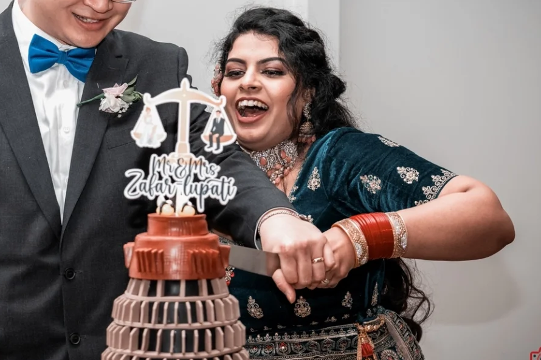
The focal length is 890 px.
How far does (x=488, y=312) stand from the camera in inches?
150

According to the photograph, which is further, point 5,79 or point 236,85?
point 236,85

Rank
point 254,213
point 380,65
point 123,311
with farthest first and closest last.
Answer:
point 380,65 → point 254,213 → point 123,311

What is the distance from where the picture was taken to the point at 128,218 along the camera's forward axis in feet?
6.33

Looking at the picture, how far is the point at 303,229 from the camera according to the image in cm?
174

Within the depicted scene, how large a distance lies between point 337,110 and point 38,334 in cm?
99

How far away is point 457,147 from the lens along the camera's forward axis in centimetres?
373

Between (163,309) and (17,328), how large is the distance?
67 centimetres

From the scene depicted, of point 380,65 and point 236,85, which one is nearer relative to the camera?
point 236,85

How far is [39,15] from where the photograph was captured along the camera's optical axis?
77.7 inches

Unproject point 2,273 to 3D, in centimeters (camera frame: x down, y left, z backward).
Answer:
(20, 57, -185)

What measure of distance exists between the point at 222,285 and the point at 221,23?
6.91 ft

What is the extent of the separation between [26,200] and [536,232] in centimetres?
258

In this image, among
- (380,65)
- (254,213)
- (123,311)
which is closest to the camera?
(123,311)

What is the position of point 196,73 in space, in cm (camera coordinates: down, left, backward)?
(-40, 28, -332)

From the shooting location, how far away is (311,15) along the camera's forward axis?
10.9ft

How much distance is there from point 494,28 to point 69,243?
245cm

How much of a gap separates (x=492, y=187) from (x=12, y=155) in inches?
94.9

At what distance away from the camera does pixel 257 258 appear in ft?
5.43

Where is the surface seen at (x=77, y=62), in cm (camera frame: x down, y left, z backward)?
(-26, 43, -195)

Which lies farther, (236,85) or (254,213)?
(236,85)

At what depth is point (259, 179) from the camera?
6.21ft

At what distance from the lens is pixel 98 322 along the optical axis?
74.3 inches
